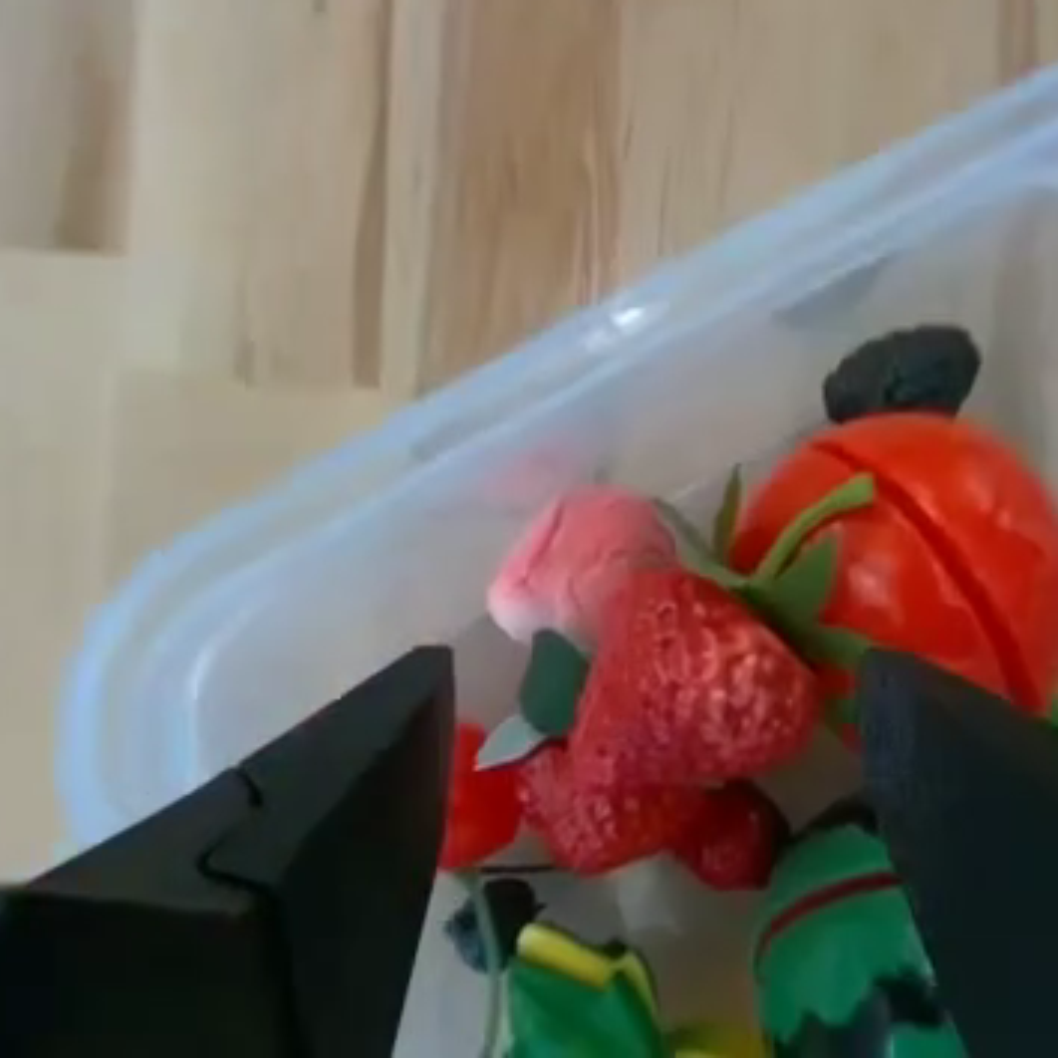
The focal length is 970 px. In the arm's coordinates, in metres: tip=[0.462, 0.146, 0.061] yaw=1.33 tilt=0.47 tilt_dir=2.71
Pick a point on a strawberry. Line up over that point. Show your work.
Strawberry: at (676, 685)
Spot straight below the gripper: (656, 692)
Offset right in the image: about 0.002 m
Offset up in the image: about 0.000 m
Image right, in the arm's axes = (cos(yaw), sin(yaw)) = (cos(1.33), sin(1.33)) = (0.238, 0.971)
Image up, in the arm's axes = (-sin(yaw), cos(yaw)) = (-0.971, 0.238)
Move = offset right * image right + offset up * image up = 0.002 * (0.238, 0.971) + 0.000 * (-0.971, 0.238) = (0.000, 0.002) m
Goal = tip + move = (0.462, 0.146) + (0.000, 0.002) = (0.462, 0.148) m
Distance to move = sqrt(0.000^2 + 0.002^2) = 0.002 m
Lined up before the move (within 0.02 m)? 0.002 < 0.02, so yes
